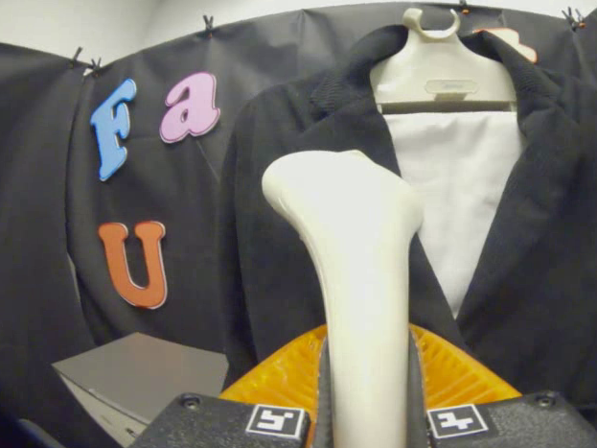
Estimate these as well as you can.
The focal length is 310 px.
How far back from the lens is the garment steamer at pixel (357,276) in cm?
The garment steamer at pixel (357,276) appears at a camera distance of 11.8 cm.
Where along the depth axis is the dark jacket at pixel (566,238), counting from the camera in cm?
The range from the camera to the dark jacket at pixel (566,238) is 16.1 cm.
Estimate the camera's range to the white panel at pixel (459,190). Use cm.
From where the picture was taken, the white panel at pixel (459,190) is about 19.8 cm away.
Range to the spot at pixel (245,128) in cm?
Relative to the camera, the spot at pixel (245,128) sits at a depth of 26.7 cm.
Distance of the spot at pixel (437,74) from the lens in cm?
In camera coordinates, the spot at pixel (437,74) has a depth of 22.0 cm.
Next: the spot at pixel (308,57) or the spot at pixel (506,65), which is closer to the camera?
Checking the spot at pixel (308,57) against the spot at pixel (506,65), the one with less depth is the spot at pixel (506,65).
